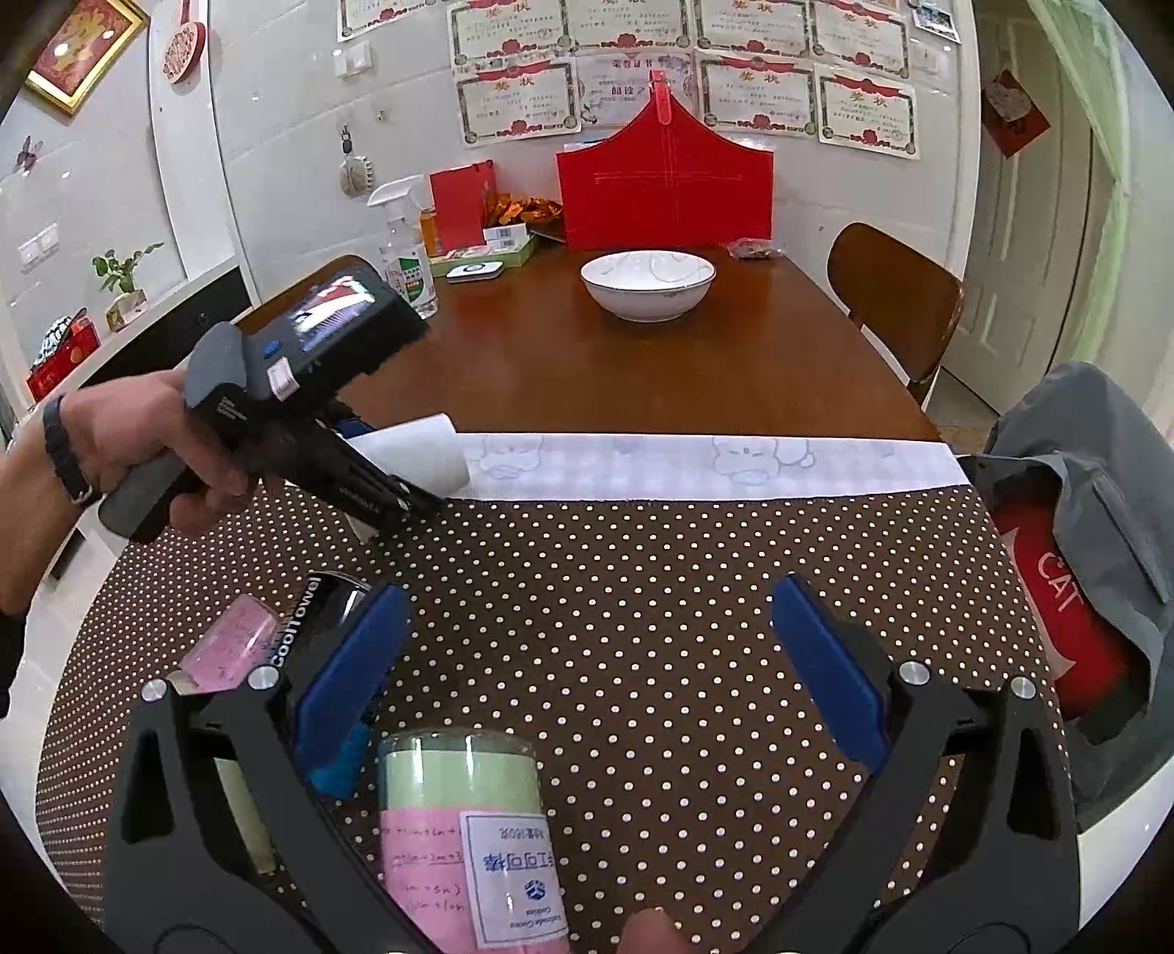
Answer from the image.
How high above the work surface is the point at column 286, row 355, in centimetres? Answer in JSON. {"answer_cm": 15.9}
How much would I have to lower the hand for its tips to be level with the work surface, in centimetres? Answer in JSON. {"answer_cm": 11.4}
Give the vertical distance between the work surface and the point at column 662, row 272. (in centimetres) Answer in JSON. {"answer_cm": 3.2}
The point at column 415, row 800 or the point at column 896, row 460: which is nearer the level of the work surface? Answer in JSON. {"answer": "point at column 896, row 460"}
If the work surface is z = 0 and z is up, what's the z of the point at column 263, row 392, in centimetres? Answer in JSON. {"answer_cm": 15.2}
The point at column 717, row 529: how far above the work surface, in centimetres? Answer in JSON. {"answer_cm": 0.0}
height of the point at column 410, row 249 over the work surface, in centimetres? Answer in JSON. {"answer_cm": 10.5}
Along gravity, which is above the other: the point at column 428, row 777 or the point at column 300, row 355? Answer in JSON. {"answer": "point at column 300, row 355"}
